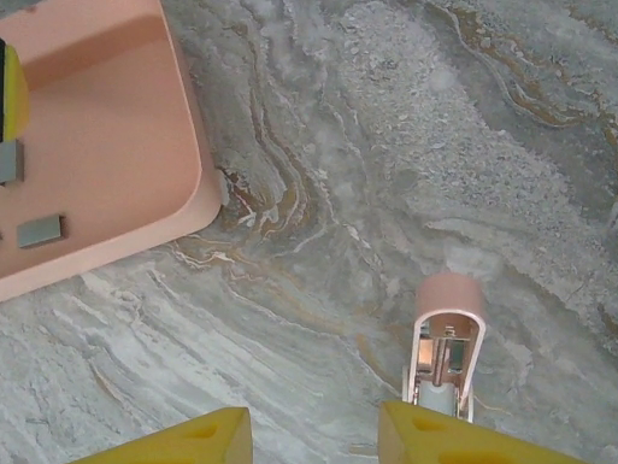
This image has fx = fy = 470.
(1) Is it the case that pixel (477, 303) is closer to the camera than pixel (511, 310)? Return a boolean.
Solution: True
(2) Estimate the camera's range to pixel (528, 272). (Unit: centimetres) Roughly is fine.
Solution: 21 cm.
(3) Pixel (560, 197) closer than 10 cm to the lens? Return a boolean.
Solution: False
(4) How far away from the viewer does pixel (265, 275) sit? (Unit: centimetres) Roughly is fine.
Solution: 23 cm.
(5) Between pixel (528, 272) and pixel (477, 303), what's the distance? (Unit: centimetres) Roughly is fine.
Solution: 7 cm.
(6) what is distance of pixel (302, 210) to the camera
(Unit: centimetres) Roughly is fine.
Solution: 23 cm.
